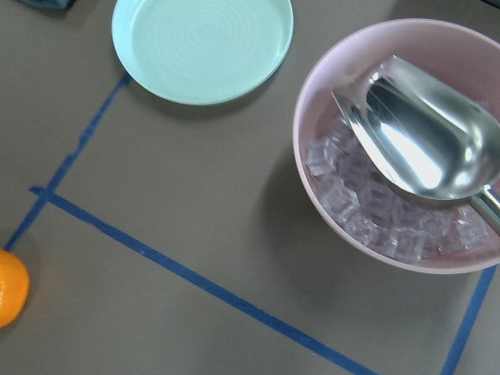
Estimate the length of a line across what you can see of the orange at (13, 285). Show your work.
Physical size ≈ 5.6 cm
Edges: (13, 255), (13, 320)
Size in pixels = 320 − 255 = 65 px
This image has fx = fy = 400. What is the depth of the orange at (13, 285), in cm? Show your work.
Distance from the camera = focal length × physical size / size in pixels = 400 × 5.6 / 65 = 34.5 cm
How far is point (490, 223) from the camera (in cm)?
27.4
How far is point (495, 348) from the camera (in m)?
0.349
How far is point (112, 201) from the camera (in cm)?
38.3
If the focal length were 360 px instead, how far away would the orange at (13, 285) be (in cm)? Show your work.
Distance from the camera = focal length × physical size / size in pixels = 360 × 5.6 / 65 = 31.0 cm
